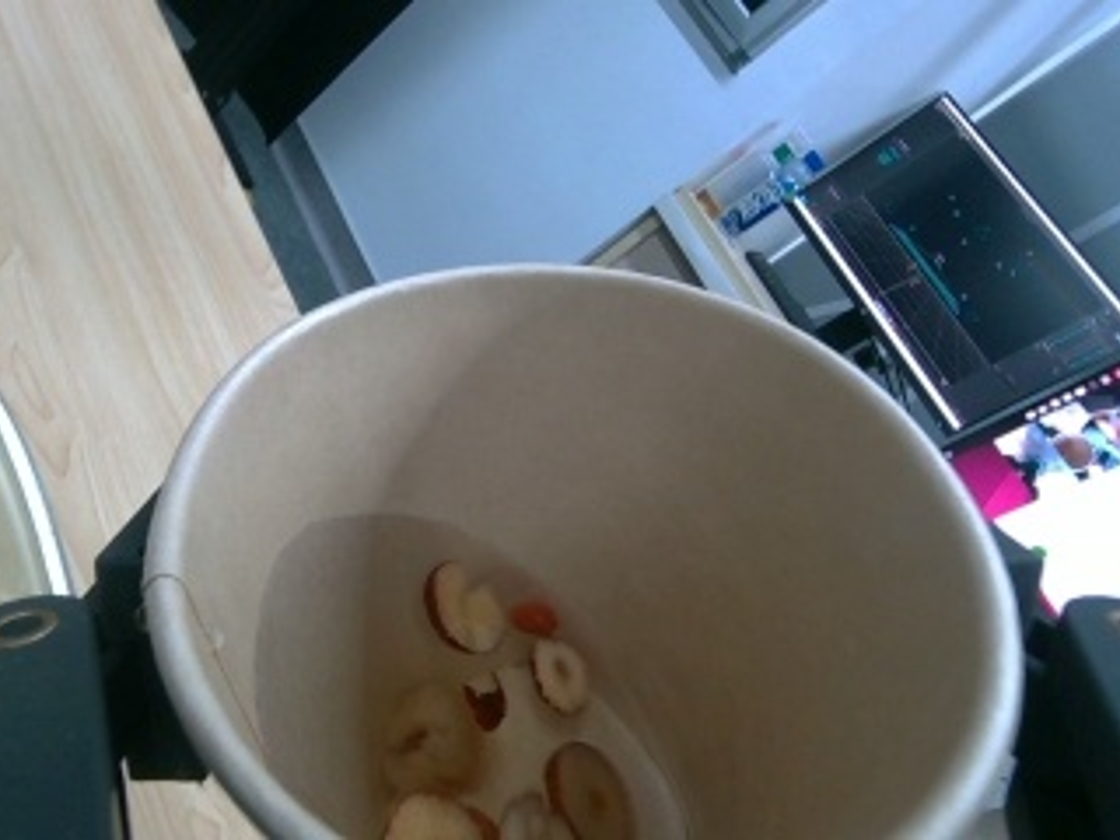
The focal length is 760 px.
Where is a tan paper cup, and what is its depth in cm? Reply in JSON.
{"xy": [565, 428], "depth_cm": 11.3}
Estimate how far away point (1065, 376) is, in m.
1.43
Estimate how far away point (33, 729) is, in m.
0.05
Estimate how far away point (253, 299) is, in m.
0.46
